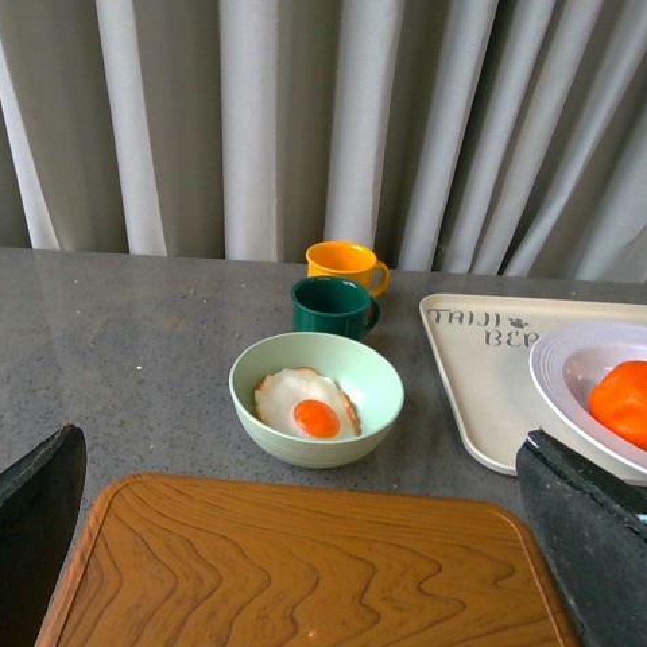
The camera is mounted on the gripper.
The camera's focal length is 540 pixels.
### Could you estimate how far the cutting board seen at [303, 568] is from the fingertips of the gripper?
[A] 0.249m [B] 0.089m [C] 0.417m [D] 0.148m
A

### to point at the green bowl seen at [317, 453] how must the gripper move in left right and up down
[A] 0.038m to the left, 0.181m down [B] 0.038m to the left, 0.181m up [C] 0.038m to the right, 0.181m up [D] 0.038m to the right, 0.181m down
D

### Along the gripper's forward direction, how far do the fingertips have left to the green bowl seen at [317, 453]?
[A] 0.310m [B] 0.499m [C] 0.119m [D] 0.192m
D

